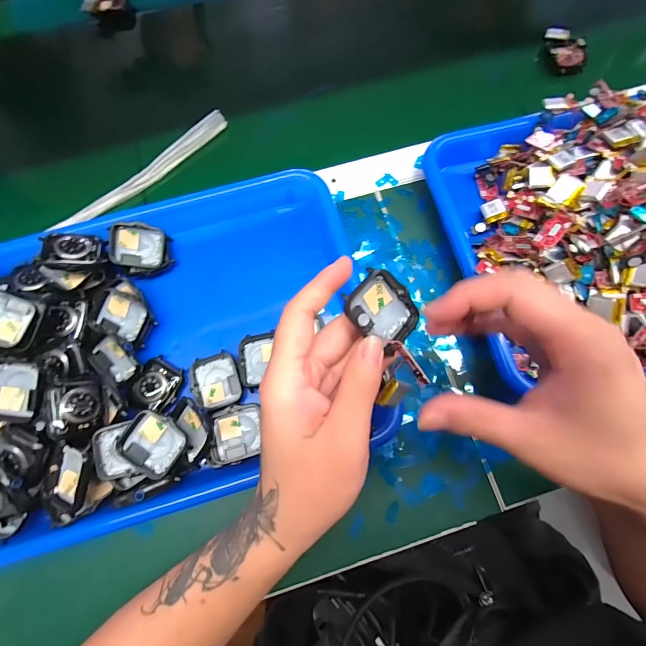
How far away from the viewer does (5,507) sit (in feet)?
0.76

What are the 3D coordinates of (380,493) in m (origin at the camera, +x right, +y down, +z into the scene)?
(0.045, 0.133, 0.264)

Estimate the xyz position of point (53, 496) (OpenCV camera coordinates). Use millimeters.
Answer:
(-192, 123, 240)

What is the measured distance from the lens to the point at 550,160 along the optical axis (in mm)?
290

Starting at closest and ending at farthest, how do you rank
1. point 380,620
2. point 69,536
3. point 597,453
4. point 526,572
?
point 597,453 → point 69,536 → point 380,620 → point 526,572

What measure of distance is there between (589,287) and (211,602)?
0.33 m

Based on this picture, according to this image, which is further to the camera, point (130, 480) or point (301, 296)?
point (130, 480)

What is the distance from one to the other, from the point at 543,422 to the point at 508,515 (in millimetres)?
292

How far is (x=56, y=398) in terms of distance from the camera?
23.7 cm

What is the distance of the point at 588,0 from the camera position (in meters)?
0.95

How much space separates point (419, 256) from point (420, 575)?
29.3 cm

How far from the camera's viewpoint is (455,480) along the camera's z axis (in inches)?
10.66

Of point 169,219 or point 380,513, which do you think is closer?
point 380,513

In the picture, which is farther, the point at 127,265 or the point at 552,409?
the point at 127,265

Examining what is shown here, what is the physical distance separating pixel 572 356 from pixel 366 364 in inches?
3.67

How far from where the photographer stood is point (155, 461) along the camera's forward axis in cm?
24.5

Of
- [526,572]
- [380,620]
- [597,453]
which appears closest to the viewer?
[597,453]

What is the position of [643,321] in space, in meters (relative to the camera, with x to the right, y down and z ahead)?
(0.239, -0.001, 0.251)

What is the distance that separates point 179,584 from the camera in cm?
18.4

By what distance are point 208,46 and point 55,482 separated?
3.436 ft

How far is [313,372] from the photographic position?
187mm

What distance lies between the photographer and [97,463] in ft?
0.78

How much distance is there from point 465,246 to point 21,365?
1.154 ft
